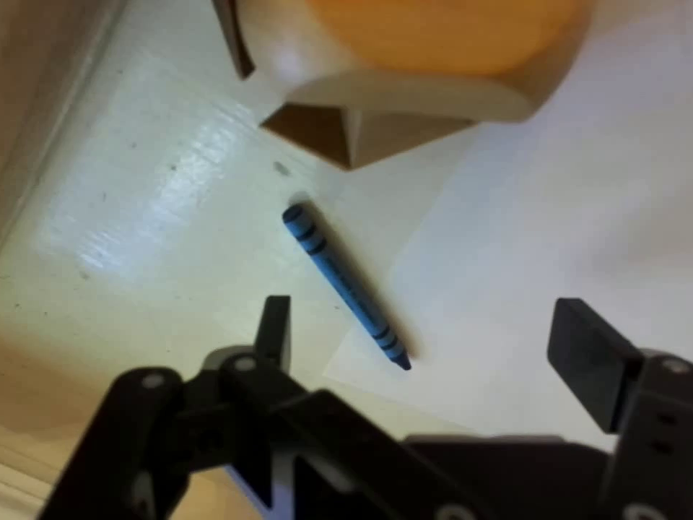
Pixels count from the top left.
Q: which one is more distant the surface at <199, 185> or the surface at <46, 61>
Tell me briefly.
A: The surface at <199, 185> lies farther out.
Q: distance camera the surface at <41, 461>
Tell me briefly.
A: It's about 26.2 centimeters away.
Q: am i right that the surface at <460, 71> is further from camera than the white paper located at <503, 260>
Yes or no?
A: No
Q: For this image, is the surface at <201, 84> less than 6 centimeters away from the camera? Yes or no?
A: No
